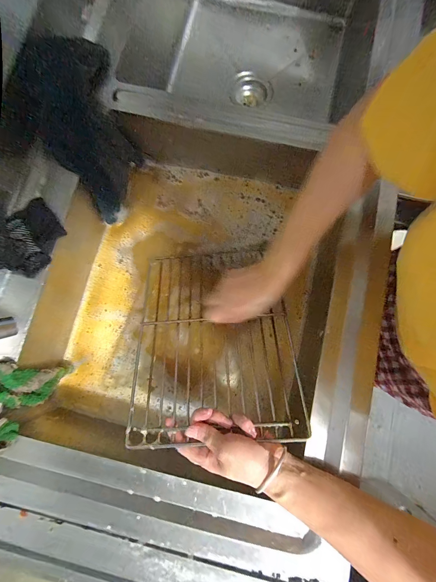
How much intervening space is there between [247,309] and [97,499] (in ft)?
1.029

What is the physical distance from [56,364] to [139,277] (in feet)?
0.711

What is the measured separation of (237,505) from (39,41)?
741mm

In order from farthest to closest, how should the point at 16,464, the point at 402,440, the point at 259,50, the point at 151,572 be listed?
1. the point at 402,440
2. the point at 259,50
3. the point at 16,464
4. the point at 151,572

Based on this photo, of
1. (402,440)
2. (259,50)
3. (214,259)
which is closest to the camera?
(214,259)

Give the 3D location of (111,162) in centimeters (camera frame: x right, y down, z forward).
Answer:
(-21.4, -25.9, 52.0)

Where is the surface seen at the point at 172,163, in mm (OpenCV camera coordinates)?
(-96, -269, 545)

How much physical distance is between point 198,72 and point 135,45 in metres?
0.254

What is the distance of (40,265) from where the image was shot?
1.256ft

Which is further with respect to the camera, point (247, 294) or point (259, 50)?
point (259, 50)

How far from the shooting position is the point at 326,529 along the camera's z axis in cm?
26.6

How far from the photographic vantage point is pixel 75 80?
0.455 m

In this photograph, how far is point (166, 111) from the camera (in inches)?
16.41

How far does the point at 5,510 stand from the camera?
0.329 metres

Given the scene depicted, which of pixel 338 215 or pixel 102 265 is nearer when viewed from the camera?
pixel 338 215

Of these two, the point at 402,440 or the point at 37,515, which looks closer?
the point at 37,515

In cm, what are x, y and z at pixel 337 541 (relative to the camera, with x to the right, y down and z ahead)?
(12.1, 25.4, 26.2)

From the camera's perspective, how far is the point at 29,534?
321mm

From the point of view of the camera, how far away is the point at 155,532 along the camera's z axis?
12.42 inches

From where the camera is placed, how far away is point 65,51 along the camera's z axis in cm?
42.7

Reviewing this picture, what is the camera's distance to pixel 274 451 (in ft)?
1.049

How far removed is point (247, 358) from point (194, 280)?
177 mm

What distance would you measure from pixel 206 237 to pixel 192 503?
42.1cm
